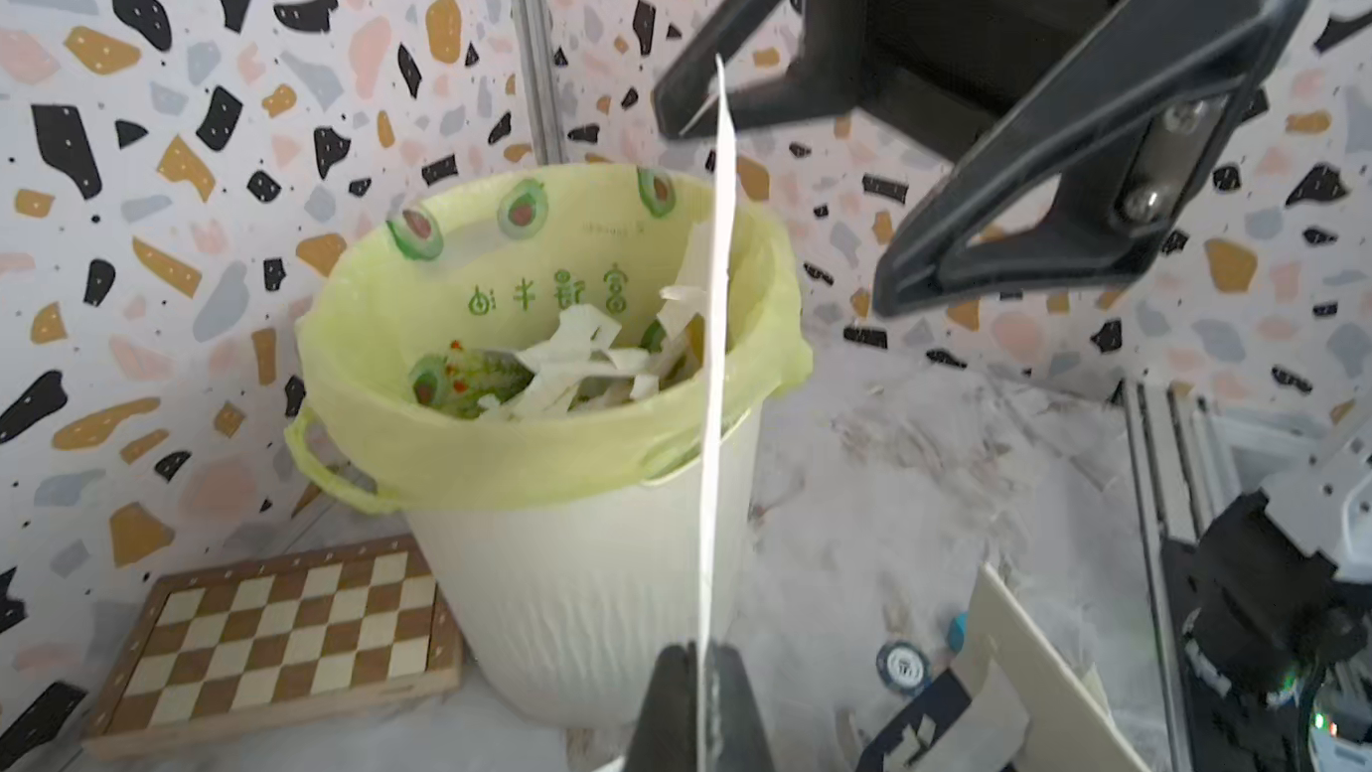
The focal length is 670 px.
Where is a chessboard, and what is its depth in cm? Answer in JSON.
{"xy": [296, 638], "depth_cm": 49.7}
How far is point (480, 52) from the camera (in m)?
0.762
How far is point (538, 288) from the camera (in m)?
0.506
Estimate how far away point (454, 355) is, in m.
0.468
